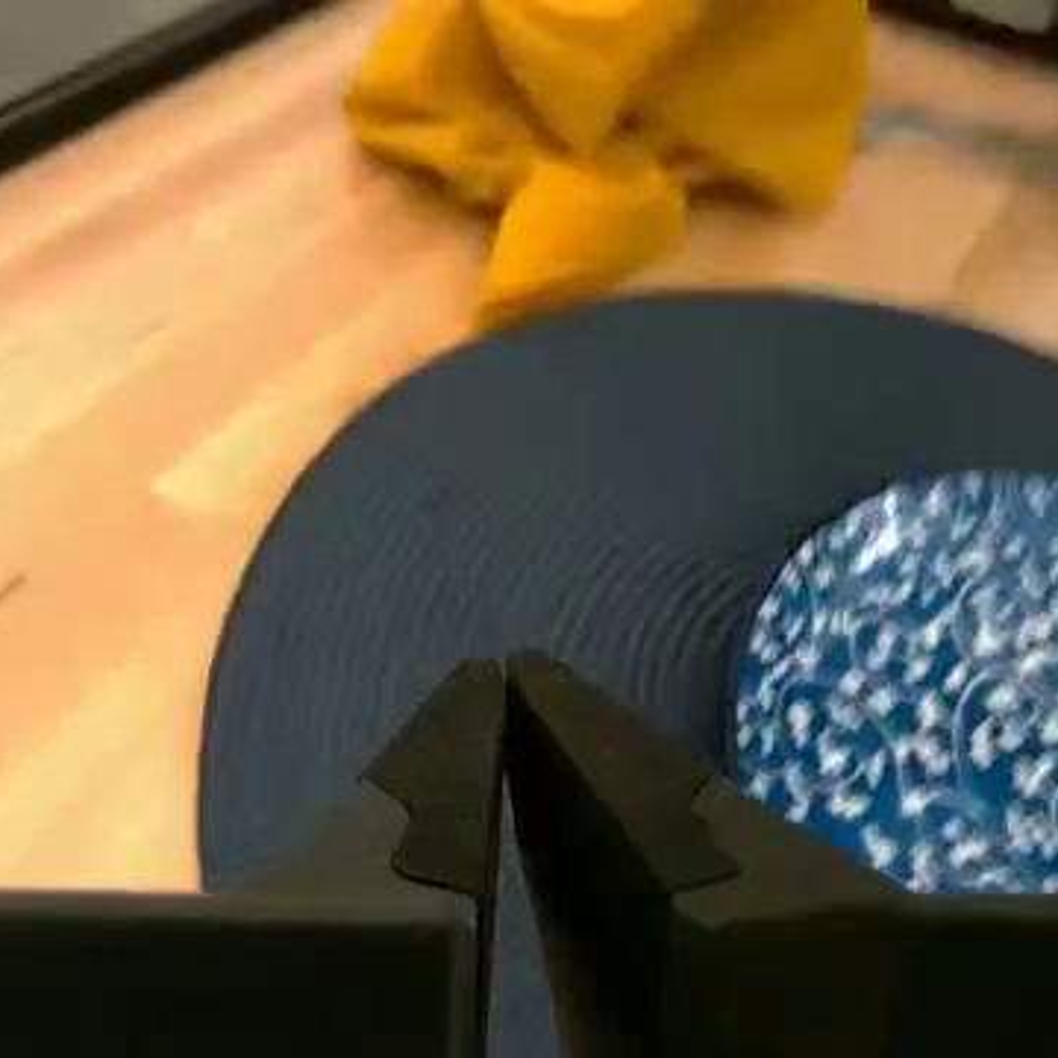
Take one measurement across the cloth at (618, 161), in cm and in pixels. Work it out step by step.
Real size ≈ 19.6 cm
Edges: (395, 161), (847, 161)
Size in pixels = 847 - 395 = 452 px
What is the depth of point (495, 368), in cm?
34.5
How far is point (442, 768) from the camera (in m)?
0.075
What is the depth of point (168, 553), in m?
0.297
